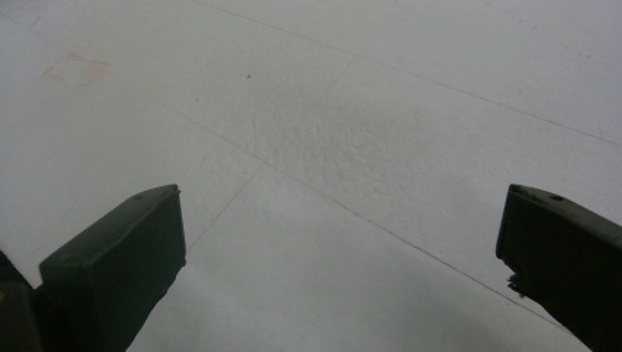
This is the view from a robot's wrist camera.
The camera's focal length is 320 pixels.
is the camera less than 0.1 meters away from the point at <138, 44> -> no
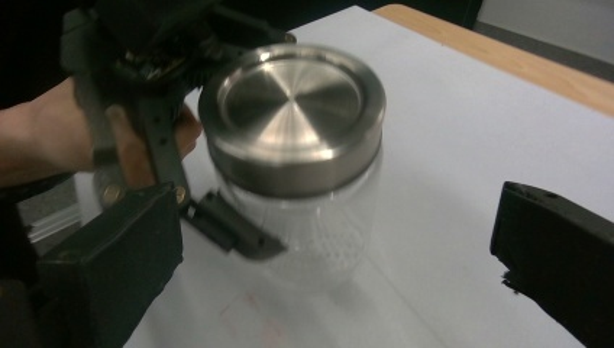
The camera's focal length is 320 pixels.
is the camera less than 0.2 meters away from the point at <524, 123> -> no
